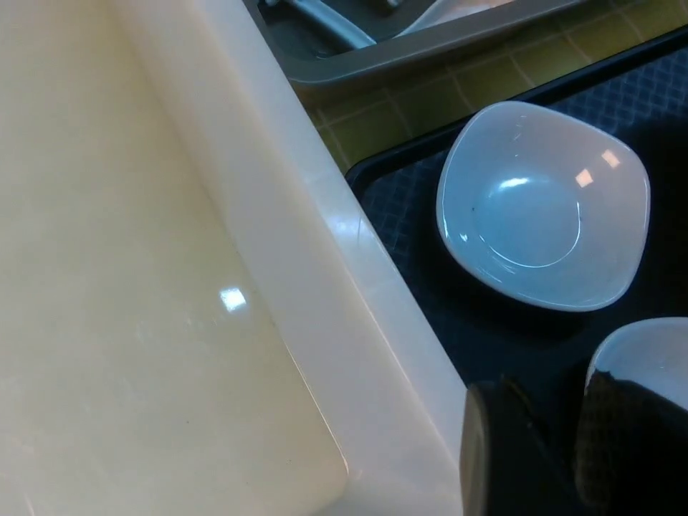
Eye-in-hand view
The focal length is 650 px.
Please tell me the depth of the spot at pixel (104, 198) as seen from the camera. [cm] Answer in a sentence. From the viewpoint of this photo, the spot at pixel (104, 198) is 38.5 centimeters away.
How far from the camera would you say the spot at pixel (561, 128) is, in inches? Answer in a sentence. The spot at pixel (561, 128) sits 16.3 inches from the camera.
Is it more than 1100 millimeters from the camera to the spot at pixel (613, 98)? No.
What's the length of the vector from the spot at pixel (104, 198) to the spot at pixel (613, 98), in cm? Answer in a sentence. distance from the spot at pixel (104, 198) to the spot at pixel (613, 98) is roughly 34.2 centimeters
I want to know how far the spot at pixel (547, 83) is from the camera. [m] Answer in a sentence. The distance from the camera to the spot at pixel (547, 83) is 0.446 meters.
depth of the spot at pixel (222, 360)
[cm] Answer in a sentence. The camera is separated from the spot at pixel (222, 360) by 36.7 centimeters.
